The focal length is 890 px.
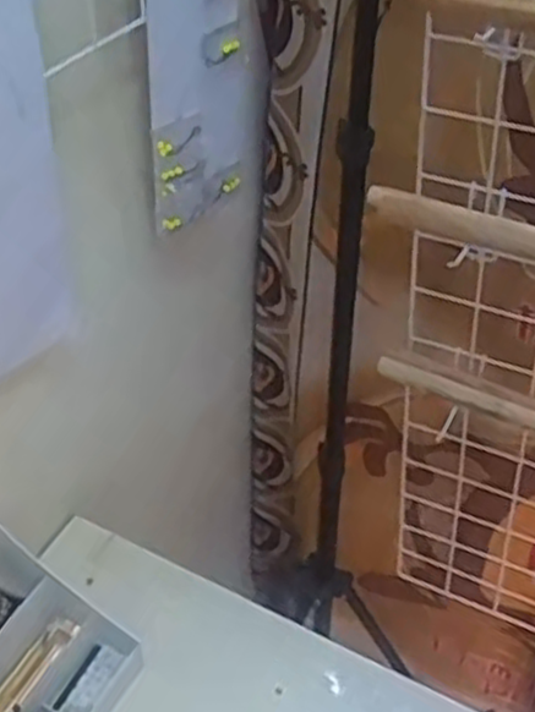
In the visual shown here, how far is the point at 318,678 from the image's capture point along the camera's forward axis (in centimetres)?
73.3

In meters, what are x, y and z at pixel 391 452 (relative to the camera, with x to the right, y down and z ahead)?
(0.157, 0.120, 1.146)

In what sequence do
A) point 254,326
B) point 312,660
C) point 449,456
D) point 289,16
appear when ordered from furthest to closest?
point 254,326
point 449,456
point 289,16
point 312,660

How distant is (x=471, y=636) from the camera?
128.3 centimetres

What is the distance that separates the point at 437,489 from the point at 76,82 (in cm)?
56.1

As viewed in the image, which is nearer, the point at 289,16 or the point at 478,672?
the point at 289,16

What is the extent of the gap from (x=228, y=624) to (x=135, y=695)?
92mm

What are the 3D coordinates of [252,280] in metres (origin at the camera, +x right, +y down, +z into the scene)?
(-0.018, -0.090, 1.048)

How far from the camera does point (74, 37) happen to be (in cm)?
60.6

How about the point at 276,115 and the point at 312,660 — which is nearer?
the point at 312,660

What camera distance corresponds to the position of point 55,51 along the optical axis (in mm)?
610

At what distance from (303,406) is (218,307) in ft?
0.57

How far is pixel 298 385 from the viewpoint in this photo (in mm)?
1088

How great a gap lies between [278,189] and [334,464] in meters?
0.30

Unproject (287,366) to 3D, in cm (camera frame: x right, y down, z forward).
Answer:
(2.4, 1.1, 110.3)

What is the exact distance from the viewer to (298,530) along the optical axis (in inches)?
51.14

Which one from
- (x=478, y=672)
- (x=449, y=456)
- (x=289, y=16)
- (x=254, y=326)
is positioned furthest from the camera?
(x=478, y=672)

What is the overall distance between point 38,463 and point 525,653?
78.0 cm

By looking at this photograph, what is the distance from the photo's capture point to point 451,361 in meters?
0.82

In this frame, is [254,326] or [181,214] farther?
[254,326]

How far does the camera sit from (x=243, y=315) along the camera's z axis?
3.520ft

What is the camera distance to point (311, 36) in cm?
81.4

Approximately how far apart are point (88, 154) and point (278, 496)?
66.1 cm
